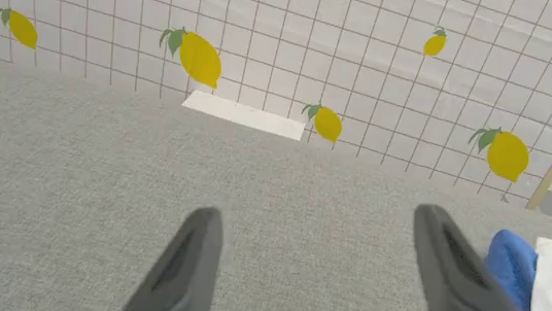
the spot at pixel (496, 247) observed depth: 312 millimetres
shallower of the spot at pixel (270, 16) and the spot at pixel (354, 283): the spot at pixel (354, 283)
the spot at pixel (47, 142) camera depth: 344 millimetres
